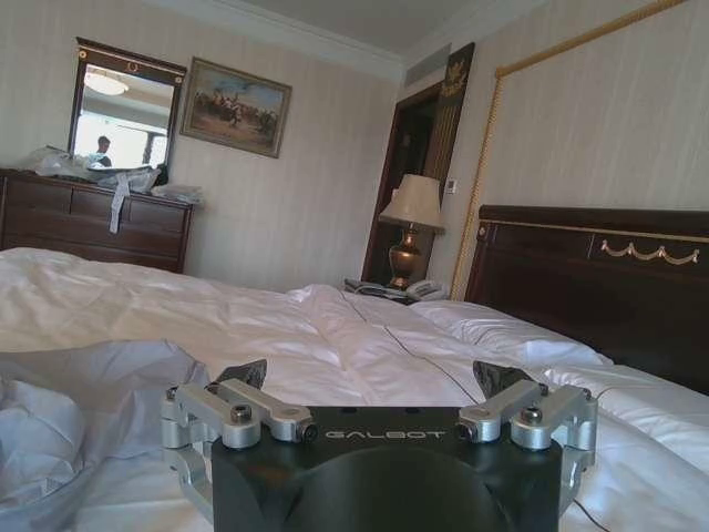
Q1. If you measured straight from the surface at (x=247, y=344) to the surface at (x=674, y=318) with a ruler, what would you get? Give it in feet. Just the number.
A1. 4.3

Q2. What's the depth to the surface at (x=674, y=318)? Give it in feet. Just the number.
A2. 4.5

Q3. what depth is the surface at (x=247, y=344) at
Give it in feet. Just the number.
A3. 3.5

